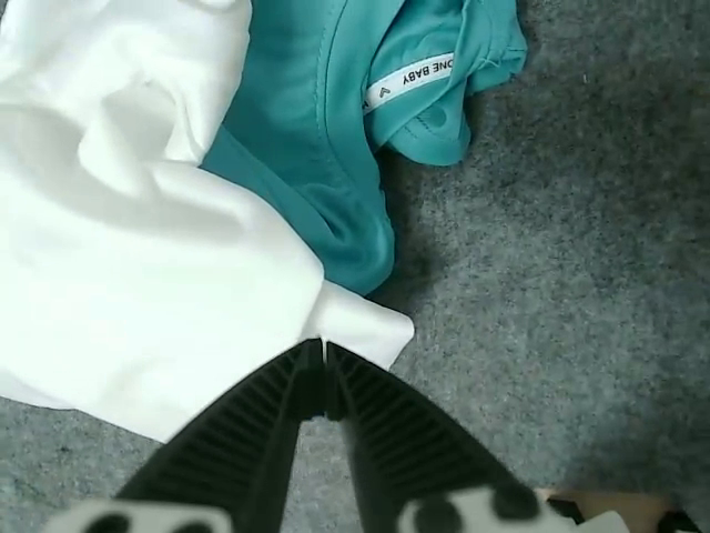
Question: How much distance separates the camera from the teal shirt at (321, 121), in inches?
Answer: 8.4in

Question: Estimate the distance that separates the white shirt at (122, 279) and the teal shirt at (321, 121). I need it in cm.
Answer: 10.3cm

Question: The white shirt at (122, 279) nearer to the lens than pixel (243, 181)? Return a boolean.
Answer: True

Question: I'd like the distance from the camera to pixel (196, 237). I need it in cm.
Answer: 15.3cm

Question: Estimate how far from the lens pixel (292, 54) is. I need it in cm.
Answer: 19.9cm

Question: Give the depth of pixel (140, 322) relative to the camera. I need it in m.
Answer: 0.172m

